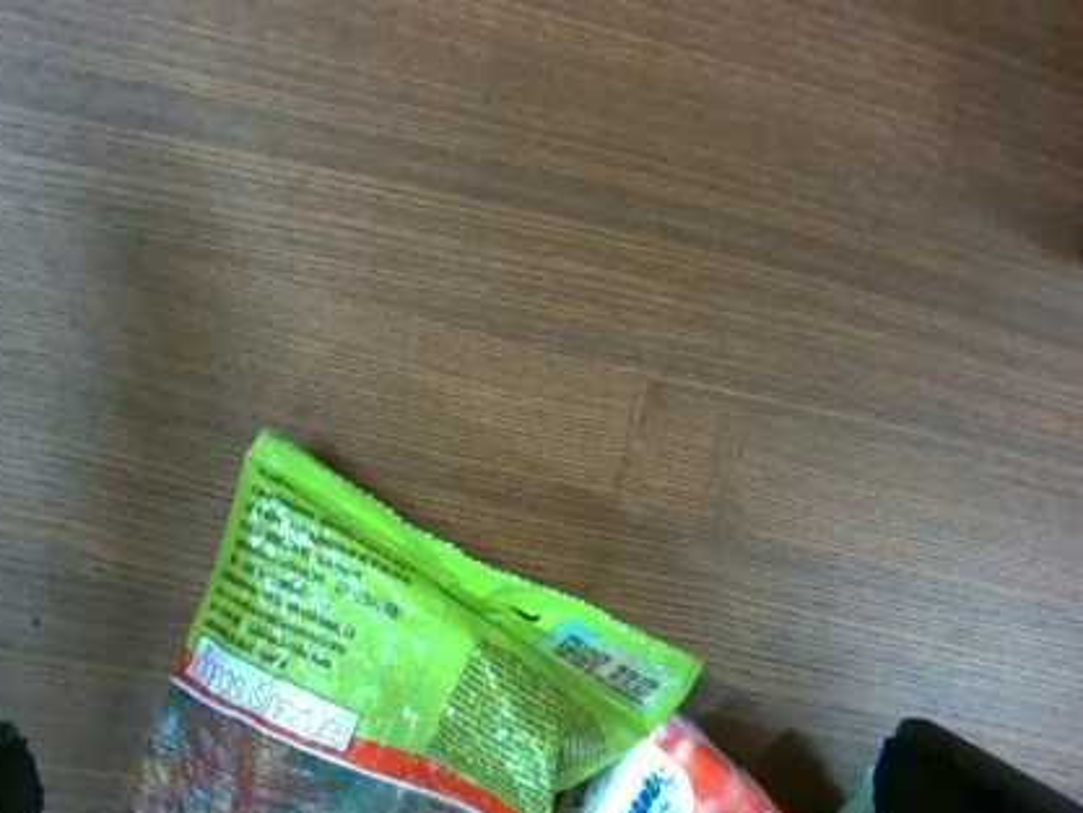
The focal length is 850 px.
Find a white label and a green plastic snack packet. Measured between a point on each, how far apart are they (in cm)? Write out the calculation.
White label: at (261, 692), depth ≈ 22.3 cm
Green plastic snack packet: at (411, 689), depth ≈ 22.2 cm
Difference across the image ≈ 4.0 cm
Depth difference = 22.3 - 22.2 = 0.1 cm
Total distance = √(difference across the image² + depth difference²) = √(4.0² + 0.1²) = 4.0 cm
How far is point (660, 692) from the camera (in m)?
0.243
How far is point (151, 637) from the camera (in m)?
0.251
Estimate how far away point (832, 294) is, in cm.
28.8
